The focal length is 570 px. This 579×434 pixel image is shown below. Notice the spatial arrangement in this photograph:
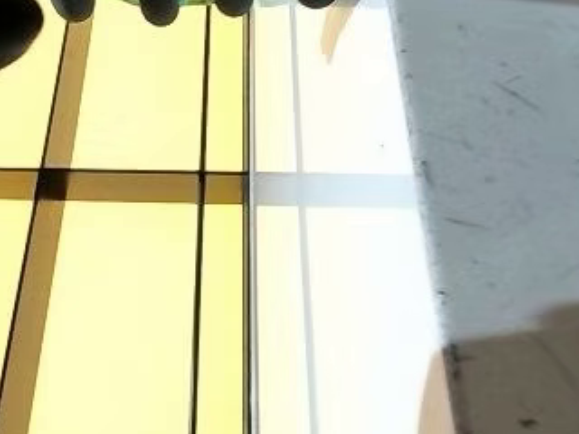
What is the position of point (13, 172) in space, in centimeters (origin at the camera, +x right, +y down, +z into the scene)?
(-31.1, -4.9, 60.7)

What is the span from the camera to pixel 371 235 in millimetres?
108

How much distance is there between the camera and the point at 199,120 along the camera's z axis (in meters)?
0.643

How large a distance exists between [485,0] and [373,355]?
6.2 centimetres

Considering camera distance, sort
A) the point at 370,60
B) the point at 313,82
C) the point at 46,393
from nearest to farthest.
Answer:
the point at 370,60, the point at 313,82, the point at 46,393

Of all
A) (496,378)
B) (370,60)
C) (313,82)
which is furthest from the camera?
(313,82)

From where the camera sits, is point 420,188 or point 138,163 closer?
point 420,188

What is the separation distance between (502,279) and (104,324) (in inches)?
21.29

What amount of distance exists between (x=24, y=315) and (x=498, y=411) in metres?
0.573

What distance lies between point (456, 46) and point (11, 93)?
651mm

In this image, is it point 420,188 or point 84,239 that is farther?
point 84,239

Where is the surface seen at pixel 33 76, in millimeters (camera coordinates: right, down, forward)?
(-304, -169, 636)

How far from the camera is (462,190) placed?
86 millimetres

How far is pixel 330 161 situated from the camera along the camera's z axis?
0.142 metres

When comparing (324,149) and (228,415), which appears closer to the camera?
(324,149)

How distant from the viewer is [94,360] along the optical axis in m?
0.559

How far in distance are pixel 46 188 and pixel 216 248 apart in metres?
0.204

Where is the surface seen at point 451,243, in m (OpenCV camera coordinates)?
(0.021, 0.003, 0.083)

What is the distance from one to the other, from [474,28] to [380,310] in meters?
0.048

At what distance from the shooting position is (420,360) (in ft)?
0.280

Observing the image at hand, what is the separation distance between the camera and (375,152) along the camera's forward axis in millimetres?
106

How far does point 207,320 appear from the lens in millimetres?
583

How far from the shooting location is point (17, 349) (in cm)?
55.2
